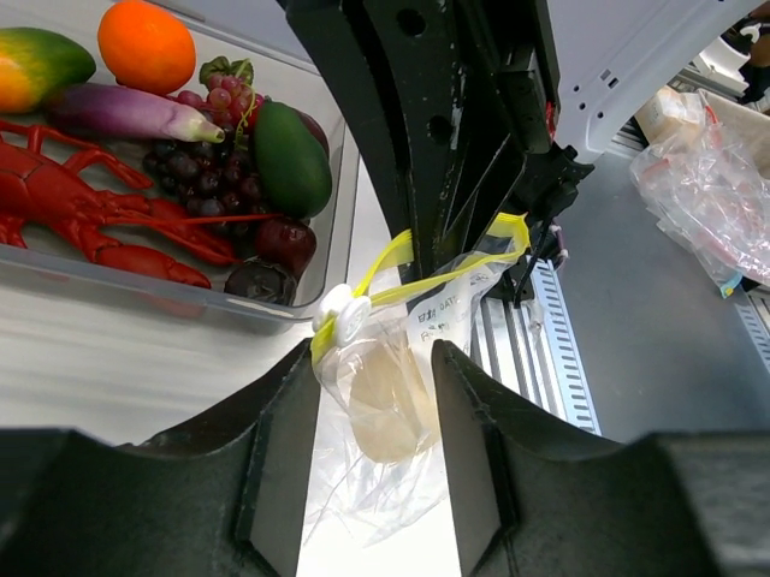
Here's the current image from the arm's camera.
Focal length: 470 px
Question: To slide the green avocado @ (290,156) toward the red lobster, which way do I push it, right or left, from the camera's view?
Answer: left

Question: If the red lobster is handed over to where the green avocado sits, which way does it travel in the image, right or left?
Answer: right

